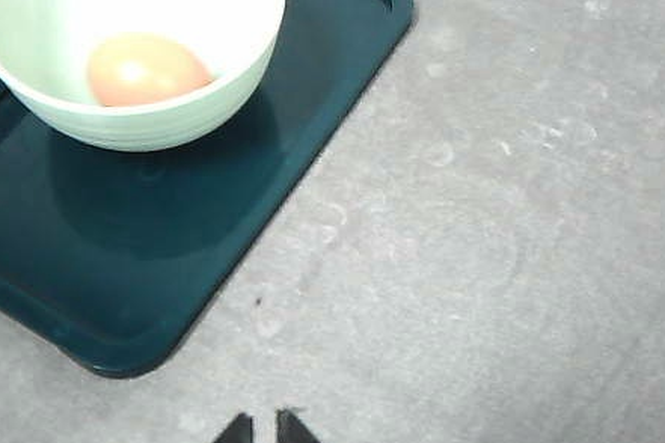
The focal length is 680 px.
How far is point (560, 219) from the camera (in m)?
0.311
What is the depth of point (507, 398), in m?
0.272
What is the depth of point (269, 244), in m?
0.307
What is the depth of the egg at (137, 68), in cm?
31.3
